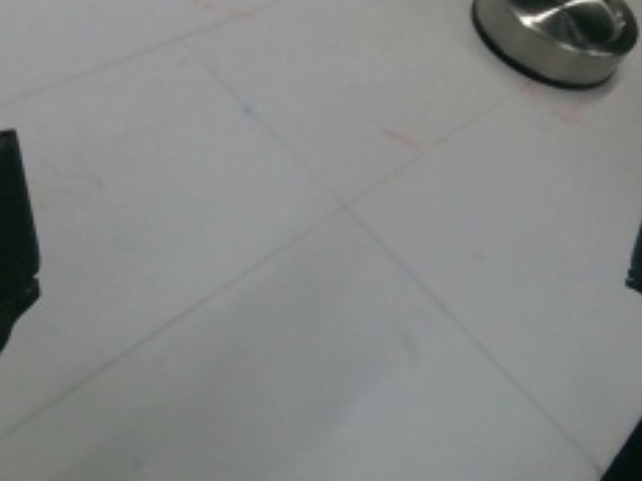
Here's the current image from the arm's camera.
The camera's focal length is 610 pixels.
<question>Estimate the distance from the camera to the lid at (554, 1). Tell me briefly.</question>
<answer>273 mm, roughly.</answer>
<question>Using depth, how far is the lid at (554, 1) from point (337, 29)? Answer in a sentence.</question>
<answer>That's roughly 104 mm.</answer>
<question>farther from camera: point (471, 54) or point (448, 371)? Answer in a sentence.</question>
<answer>That would be point (471, 54).</answer>
<question>Could you check which is nearer to the camera, point (635, 379) or point (337, 29)? Tell me briefly.</question>
<answer>Closer: point (635, 379)</answer>
